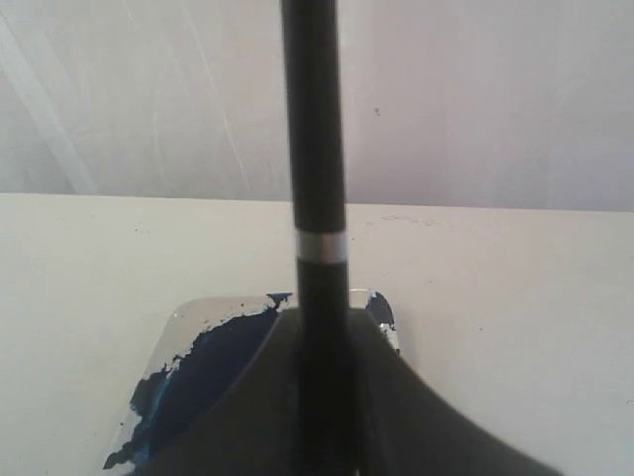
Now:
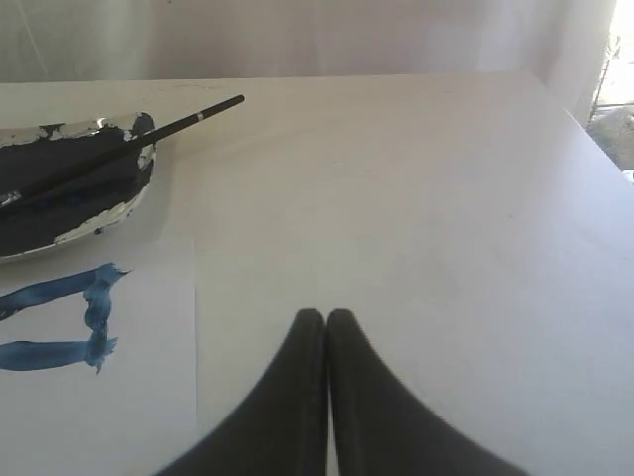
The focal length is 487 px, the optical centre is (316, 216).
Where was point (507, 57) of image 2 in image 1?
out of view
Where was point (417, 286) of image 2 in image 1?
out of view
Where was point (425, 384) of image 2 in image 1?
out of view
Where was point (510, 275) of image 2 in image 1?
out of view
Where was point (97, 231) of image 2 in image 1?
out of view
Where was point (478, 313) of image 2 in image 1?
out of view
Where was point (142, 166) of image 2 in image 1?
hidden
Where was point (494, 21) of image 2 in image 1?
out of view
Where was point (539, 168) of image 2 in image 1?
out of view
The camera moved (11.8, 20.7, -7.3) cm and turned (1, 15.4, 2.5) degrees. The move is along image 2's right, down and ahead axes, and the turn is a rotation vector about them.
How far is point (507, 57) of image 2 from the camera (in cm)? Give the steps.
In image 1: out of view, so can't triangulate
Depth by eye ≈ 75.7 cm
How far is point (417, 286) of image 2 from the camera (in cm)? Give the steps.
In image 1: out of view, so can't triangulate
Depth by eye ≈ 35.6 cm
